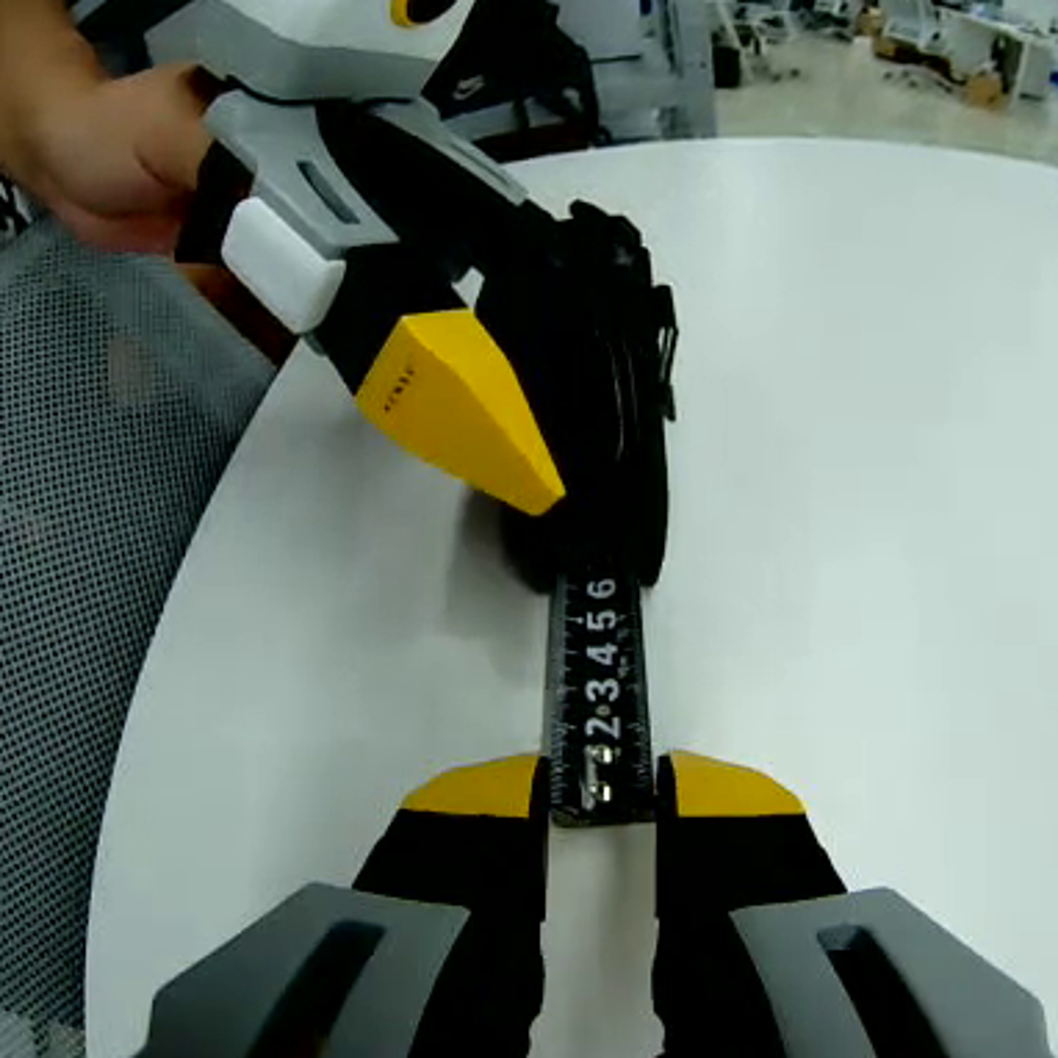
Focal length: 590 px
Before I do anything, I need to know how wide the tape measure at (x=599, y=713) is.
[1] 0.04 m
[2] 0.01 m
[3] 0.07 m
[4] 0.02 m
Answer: 4
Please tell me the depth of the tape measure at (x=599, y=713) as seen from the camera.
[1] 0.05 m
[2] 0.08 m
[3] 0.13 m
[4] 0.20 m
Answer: 3
